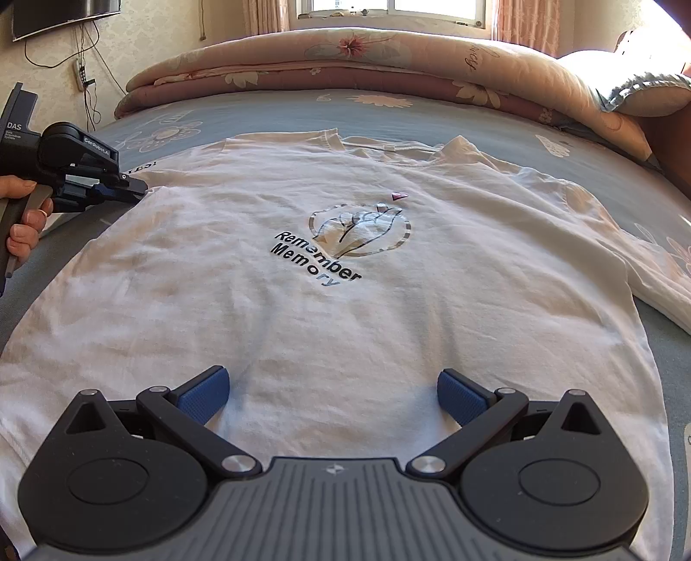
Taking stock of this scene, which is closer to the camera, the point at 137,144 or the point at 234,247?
the point at 234,247

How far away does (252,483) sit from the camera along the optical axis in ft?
0.167

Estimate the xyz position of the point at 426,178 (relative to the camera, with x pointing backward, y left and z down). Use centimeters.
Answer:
(-29.8, -9.1, -11.9)

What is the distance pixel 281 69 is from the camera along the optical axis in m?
0.811

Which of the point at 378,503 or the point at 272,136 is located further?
the point at 272,136

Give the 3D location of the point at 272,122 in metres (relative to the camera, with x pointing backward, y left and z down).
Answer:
(-0.493, 0.108, -0.301)

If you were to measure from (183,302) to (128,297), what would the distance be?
0.050 metres

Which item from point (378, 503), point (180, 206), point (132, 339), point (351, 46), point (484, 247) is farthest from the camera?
point (351, 46)

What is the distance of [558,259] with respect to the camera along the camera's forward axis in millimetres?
208

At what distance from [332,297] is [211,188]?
0.207 meters

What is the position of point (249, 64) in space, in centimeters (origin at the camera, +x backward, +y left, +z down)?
(-82.8, 28.0, -76.5)

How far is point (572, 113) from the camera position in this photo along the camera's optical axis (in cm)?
58.1

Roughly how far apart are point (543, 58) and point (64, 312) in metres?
1.125

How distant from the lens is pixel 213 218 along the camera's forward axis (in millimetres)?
260

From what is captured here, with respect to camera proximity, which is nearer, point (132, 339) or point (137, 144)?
point (132, 339)

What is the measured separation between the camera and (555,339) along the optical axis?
0.514 ft

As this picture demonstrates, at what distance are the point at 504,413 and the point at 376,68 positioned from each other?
3.093 feet

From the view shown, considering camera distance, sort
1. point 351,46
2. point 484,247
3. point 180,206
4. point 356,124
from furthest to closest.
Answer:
point 351,46 > point 356,124 > point 180,206 > point 484,247

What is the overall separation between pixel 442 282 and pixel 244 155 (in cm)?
30.1

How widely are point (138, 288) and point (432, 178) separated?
0.282 metres

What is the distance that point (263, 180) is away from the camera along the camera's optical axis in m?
0.312

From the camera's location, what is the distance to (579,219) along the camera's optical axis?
0.810 feet

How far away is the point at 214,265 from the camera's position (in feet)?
0.697
